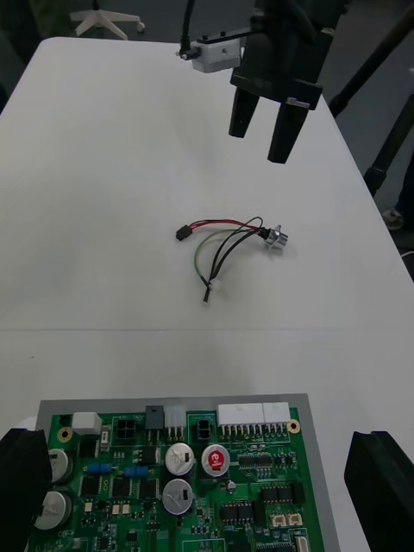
### So how far away from us is the spot at column 33, row 348 in this picture (millimeters)? Digits only.
408

### So how far away from us is the spot at column 59, row 57 in this picture (millimeters)? Digits only.
851

### So how far away from us is the spot at column 225, row 287 in this picture (millimeters)? Digits only.
480

